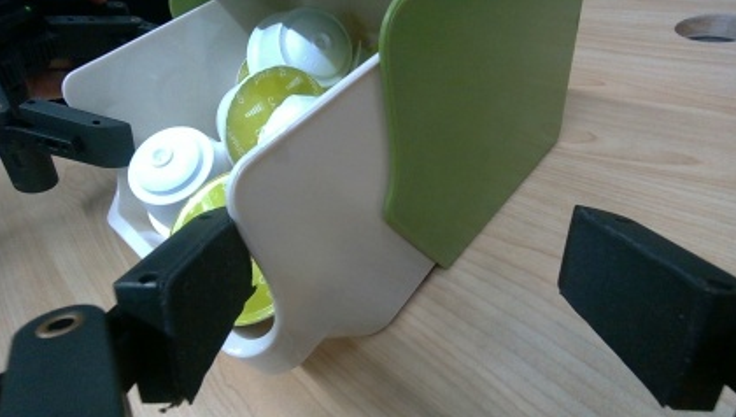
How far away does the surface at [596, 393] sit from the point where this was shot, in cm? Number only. 13.8
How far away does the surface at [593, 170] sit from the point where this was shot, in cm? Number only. 21.4
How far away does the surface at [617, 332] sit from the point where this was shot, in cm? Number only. 7.2
